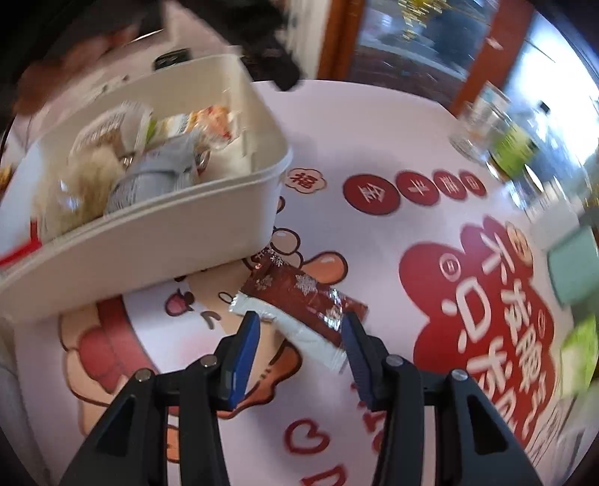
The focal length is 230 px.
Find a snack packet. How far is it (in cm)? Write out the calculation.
Location: (306, 309)
Edges: (285, 337), (317, 281)
Apparent size = sqrt((317 - 285)**2 + (337 - 281)**2) = 64 px
Physical size ~ 4.3 cm
Distance from the camera = focal length * physical size / apparent size = 230 * 4.3 / 64 = 15.5 cm
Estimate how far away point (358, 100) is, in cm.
32.0
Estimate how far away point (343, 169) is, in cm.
22.5
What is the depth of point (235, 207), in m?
0.103
